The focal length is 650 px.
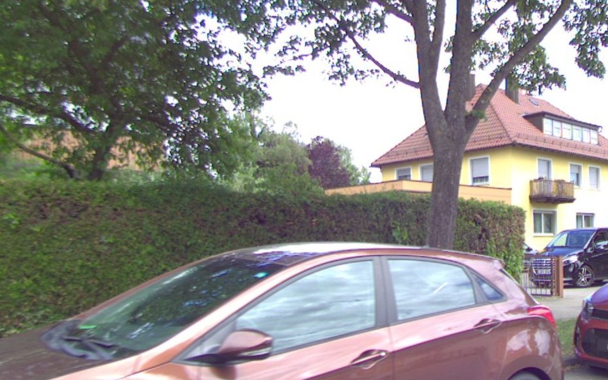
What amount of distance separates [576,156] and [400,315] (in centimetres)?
3680

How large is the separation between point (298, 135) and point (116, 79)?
29.8m

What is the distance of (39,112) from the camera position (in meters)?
10.5

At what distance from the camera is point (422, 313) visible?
4338mm

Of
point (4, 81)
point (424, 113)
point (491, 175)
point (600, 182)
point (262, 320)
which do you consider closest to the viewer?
point (262, 320)

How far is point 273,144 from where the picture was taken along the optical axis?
43.2 m

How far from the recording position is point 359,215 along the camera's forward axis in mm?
11253

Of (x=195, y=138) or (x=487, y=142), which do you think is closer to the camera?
(x=195, y=138)

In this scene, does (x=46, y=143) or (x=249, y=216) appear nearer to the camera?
(x=249, y=216)

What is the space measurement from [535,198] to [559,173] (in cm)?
331

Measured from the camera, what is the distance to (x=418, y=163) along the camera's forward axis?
3965cm

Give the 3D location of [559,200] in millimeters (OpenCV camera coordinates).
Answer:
(14351, 525, 35103)

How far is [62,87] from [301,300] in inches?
342

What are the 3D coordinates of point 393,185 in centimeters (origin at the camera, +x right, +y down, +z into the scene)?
(171, -8, 1227)

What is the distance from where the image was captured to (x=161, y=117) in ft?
35.8

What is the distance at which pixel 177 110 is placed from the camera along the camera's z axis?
36.6 feet

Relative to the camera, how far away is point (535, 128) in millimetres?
37043

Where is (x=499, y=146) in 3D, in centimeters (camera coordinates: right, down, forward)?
(1063, -229, 3456)

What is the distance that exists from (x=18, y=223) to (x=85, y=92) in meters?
2.90

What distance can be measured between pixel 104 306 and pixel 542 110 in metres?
41.4

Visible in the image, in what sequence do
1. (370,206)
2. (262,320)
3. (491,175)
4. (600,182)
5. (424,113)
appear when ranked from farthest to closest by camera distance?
(600,182) > (491,175) > (370,206) > (424,113) > (262,320)

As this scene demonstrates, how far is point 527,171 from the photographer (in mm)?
34561

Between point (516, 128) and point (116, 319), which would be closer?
point (116, 319)
